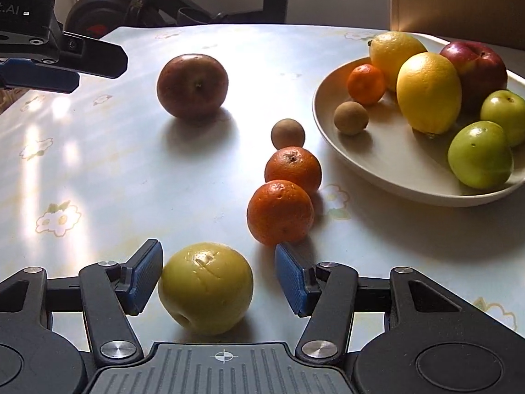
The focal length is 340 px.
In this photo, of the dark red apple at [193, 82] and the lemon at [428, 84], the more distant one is the dark red apple.
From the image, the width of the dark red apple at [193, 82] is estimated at 6.2 cm.
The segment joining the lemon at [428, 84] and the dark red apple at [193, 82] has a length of 18.8 cm.
